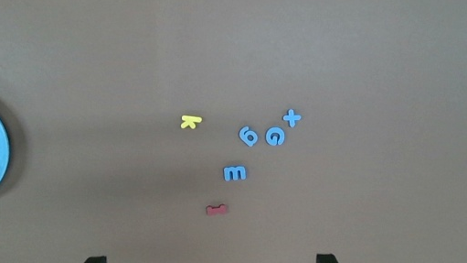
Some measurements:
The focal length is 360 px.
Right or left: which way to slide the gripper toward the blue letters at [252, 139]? Right.
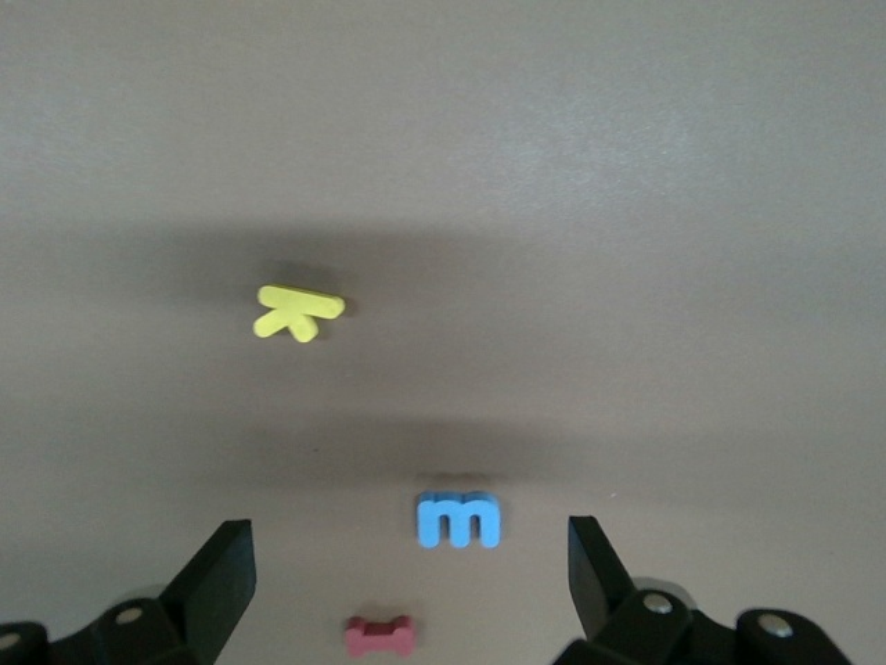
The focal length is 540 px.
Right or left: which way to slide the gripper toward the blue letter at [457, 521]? Right.
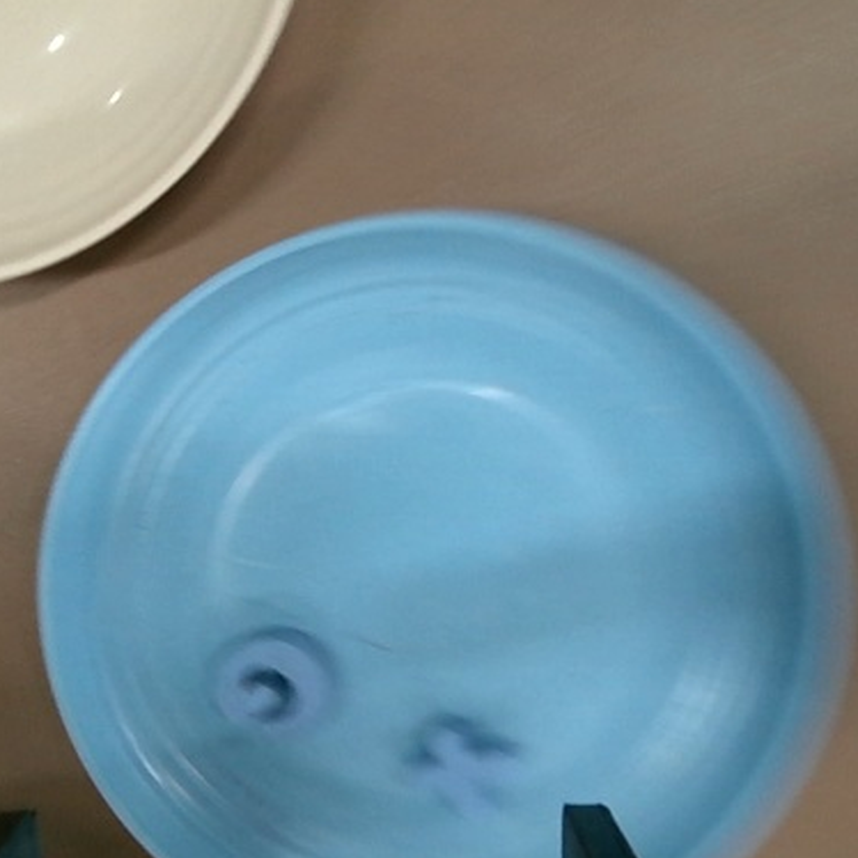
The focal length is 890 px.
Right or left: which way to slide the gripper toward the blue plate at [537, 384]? Right.
